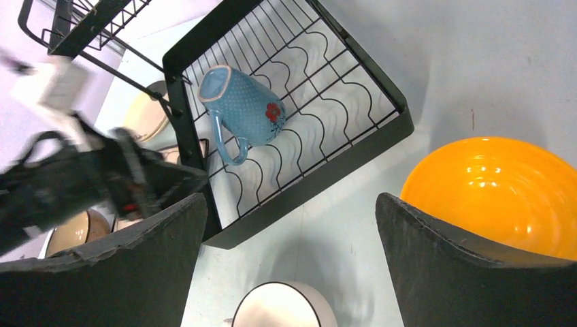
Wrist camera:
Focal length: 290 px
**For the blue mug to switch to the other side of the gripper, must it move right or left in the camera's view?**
right

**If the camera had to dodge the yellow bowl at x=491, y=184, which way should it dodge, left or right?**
left

